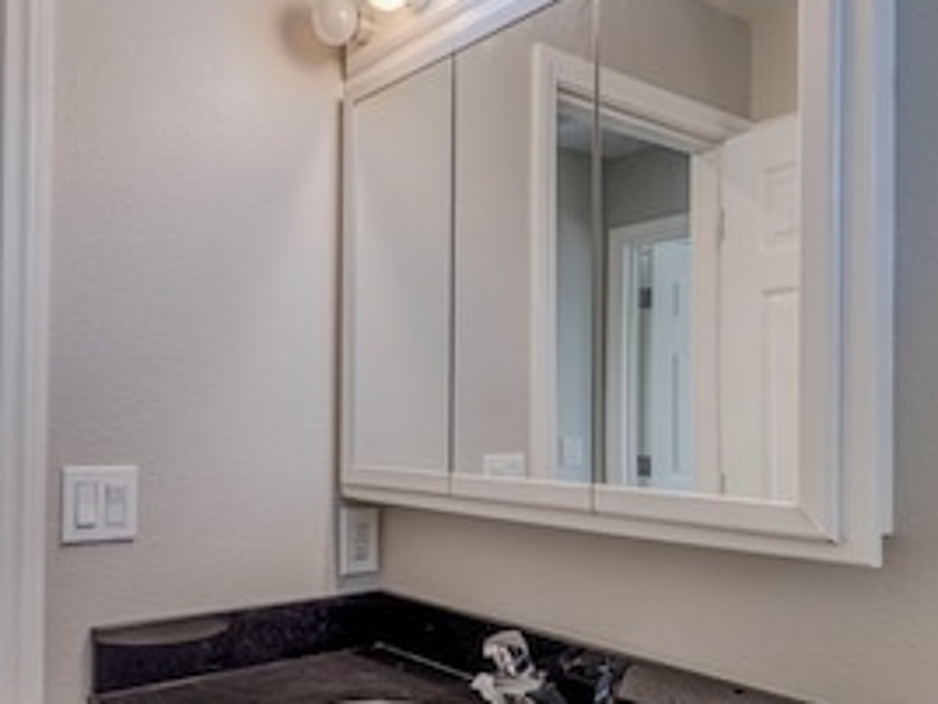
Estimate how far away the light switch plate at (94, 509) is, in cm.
126.8
